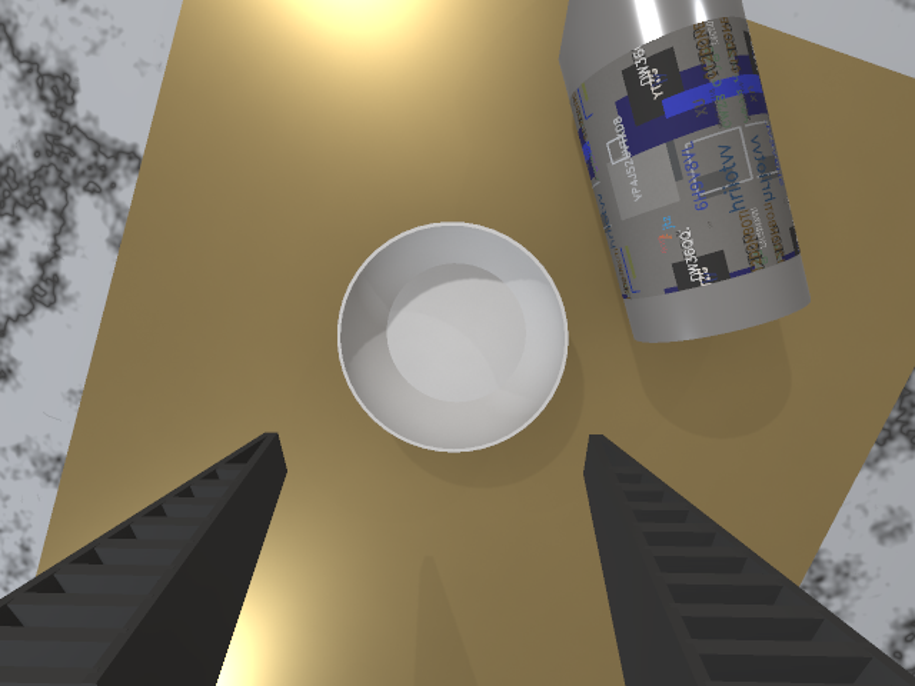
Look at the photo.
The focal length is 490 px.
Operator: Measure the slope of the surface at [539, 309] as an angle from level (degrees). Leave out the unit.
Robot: 52
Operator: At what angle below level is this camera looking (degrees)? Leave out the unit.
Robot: 81
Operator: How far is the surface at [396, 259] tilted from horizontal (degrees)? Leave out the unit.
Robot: 58
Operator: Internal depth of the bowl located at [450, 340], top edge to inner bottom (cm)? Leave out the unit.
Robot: 2.1
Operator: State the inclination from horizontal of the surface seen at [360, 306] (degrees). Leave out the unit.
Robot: 61
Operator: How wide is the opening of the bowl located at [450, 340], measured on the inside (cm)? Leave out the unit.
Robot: 8.0
